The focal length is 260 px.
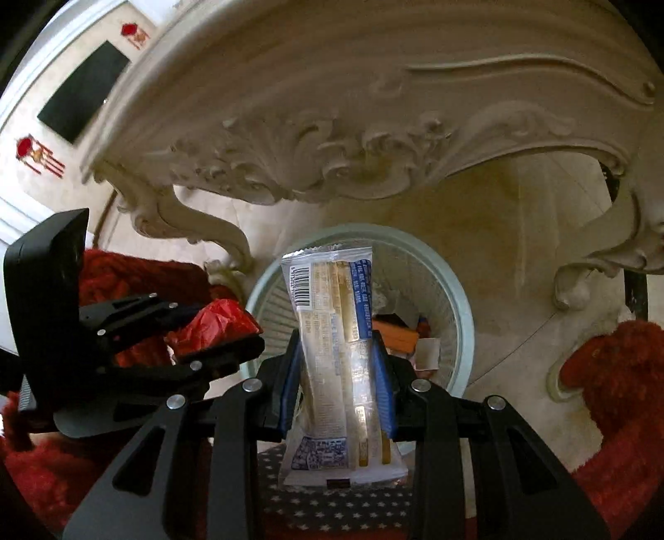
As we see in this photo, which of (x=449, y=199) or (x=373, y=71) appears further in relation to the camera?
(x=449, y=199)

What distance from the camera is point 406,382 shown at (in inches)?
3.13

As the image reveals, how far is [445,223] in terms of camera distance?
0.46 meters

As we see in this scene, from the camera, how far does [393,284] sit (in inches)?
13.34

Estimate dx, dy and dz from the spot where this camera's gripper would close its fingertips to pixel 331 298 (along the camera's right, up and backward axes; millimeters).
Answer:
(-3, 25, 11)

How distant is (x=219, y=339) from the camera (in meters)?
0.14

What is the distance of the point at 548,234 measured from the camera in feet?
1.20

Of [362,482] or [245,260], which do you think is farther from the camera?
[245,260]

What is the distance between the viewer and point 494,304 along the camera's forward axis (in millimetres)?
380

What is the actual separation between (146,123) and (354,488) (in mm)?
258

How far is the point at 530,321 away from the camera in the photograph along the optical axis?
34.2 cm

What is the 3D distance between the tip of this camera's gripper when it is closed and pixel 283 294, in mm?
200

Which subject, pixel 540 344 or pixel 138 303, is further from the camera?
pixel 540 344

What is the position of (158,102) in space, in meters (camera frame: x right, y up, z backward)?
(-0.113, 0.108, -0.104)

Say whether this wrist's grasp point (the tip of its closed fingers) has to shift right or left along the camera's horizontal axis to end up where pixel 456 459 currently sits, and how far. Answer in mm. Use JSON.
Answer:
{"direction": "right", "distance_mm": 28}

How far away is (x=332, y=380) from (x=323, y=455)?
0.03 m

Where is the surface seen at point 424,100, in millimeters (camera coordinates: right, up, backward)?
(50, 98, -115)

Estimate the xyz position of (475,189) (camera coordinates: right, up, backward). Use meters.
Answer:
(0.291, 0.174, -0.456)

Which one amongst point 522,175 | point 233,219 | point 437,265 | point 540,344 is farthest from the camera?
point 233,219

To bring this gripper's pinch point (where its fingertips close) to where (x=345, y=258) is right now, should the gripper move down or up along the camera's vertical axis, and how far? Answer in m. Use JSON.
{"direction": "up", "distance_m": 0.044}

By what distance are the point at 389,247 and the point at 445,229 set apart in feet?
0.82

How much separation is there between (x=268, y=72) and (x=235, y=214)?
68.7 cm

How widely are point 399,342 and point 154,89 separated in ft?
1.21

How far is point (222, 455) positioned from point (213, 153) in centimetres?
22.9

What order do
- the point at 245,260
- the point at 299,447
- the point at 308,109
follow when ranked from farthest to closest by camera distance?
the point at 245,260, the point at 308,109, the point at 299,447

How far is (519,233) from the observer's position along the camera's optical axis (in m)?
0.39

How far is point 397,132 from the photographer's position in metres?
0.14
